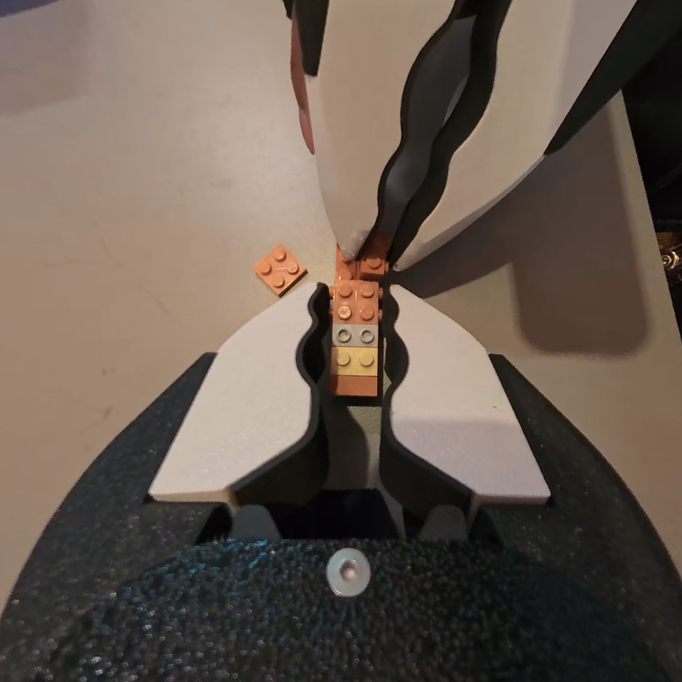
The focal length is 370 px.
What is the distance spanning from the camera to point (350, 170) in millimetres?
96

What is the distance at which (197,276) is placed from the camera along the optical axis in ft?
0.514

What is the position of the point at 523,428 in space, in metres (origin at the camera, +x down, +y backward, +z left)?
(0.017, -0.074, -0.037)

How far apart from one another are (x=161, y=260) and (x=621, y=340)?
0.622ft

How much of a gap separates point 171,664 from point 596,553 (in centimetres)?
5.8

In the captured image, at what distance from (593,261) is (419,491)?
13.0 cm

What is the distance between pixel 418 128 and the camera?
158 mm

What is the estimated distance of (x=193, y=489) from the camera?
0.065 m

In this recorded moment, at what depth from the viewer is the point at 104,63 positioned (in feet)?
0.581

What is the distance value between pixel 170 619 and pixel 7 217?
19.7 cm

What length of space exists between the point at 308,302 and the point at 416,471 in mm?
62

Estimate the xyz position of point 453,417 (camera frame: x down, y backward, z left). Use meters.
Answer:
(0.015, -0.076, -0.024)

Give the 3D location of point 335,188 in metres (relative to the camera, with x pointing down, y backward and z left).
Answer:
(-0.044, -0.102, 0.001)

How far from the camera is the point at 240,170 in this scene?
163 millimetres

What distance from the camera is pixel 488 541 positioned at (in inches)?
2.41

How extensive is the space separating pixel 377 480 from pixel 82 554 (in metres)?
0.098

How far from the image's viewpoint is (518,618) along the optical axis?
0.046 metres

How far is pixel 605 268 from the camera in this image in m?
0.143
